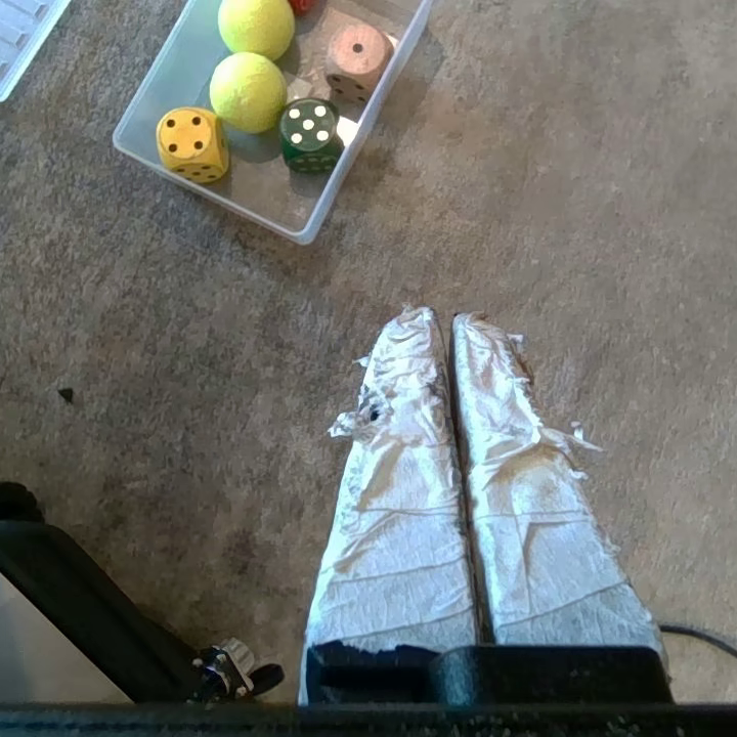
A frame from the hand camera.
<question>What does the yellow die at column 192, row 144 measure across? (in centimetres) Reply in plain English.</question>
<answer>The true width of the yellow die at column 192, row 144 is 5.7 cm.</answer>
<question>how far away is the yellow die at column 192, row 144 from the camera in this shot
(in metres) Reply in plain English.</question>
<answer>In camera coordinates, the yellow die at column 192, row 144 has a depth of 0.556 m.</answer>
